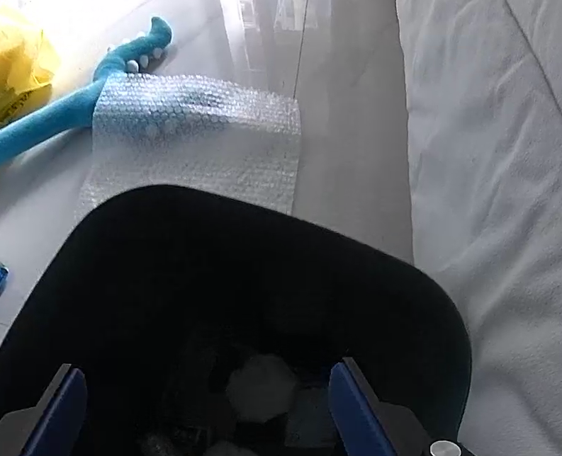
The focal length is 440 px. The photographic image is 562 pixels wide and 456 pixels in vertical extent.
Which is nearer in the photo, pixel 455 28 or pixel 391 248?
pixel 455 28

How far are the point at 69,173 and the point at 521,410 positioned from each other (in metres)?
0.628

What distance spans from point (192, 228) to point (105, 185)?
39.0 cm

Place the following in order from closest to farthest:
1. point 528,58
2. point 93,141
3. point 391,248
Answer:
point 528,58, point 391,248, point 93,141

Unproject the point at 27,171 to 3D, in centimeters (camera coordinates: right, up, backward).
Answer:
(-39.1, 9.5, -59.6)

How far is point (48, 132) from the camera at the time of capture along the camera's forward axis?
584 mm

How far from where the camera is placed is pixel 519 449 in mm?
114

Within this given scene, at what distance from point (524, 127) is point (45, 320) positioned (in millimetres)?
251

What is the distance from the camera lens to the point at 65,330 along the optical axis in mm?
221

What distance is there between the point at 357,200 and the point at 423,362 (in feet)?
1.205

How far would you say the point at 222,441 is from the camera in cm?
39.4

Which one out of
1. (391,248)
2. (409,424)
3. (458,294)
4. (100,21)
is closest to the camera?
(409,424)

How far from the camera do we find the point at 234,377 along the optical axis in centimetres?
42.0

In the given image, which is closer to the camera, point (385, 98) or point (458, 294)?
point (458, 294)

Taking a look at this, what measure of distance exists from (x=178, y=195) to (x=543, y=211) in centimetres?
17.6

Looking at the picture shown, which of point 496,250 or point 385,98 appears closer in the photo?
point 496,250

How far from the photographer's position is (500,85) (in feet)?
0.586

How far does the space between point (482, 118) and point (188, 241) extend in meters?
0.174

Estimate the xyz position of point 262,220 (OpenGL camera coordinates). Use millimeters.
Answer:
(-9, 4, -220)

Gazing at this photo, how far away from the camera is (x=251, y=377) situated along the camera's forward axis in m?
0.416

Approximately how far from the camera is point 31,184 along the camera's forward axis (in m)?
0.583

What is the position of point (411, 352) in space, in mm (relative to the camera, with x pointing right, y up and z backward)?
(67, -61, -206)

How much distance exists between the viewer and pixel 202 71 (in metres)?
0.678
